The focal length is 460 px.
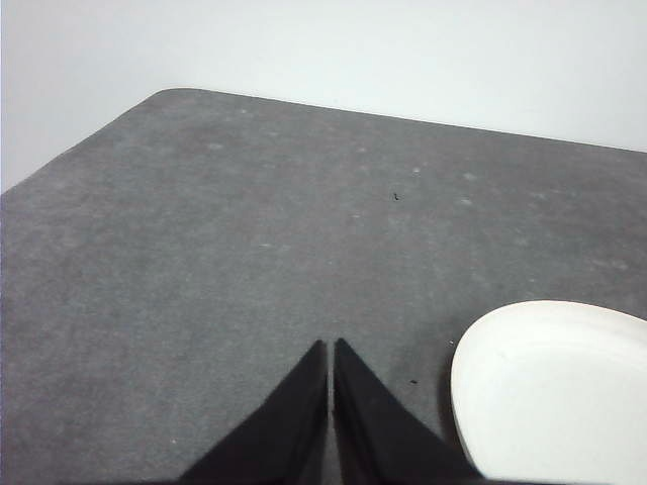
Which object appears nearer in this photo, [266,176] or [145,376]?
[145,376]

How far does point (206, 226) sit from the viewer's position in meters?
0.391

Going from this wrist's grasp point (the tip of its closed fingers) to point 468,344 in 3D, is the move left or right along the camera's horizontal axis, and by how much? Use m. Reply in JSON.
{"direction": "right", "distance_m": 0.082}

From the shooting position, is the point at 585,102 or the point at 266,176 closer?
the point at 266,176

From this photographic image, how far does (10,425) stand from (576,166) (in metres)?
0.670

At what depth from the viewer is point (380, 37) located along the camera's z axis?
65.9cm

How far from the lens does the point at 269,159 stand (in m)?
0.528

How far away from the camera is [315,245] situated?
0.389 metres

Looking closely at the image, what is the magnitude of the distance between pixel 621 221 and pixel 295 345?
409mm

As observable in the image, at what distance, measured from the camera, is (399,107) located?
71.3 cm

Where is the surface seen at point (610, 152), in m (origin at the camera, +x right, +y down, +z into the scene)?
(0.426, -0.139, 0.704)

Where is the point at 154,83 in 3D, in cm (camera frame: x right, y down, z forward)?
(-27.1, -24.5, 70.7)

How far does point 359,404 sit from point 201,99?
669 mm

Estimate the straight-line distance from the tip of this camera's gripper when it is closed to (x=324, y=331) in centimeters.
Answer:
18.1

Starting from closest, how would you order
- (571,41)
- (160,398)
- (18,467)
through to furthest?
(18,467) < (160,398) < (571,41)

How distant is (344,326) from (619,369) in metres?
0.186

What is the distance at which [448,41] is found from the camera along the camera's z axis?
656mm

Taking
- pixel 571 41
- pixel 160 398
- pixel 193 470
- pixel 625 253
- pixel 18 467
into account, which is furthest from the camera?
pixel 571 41

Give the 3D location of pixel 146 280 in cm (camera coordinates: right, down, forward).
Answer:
(-13.0, 2.6, 32.4)

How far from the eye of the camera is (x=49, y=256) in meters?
0.333

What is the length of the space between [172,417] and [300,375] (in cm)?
16.7

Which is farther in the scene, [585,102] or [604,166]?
[585,102]

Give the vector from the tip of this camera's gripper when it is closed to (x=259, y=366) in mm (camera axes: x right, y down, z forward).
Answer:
(-43, 43, 148)

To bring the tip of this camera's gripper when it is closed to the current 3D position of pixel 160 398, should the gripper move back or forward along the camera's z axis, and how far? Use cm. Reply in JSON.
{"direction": "forward", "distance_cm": 12.2}

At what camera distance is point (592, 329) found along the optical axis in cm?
31.6

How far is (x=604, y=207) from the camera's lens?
1.724 ft

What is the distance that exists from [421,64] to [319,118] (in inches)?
6.65
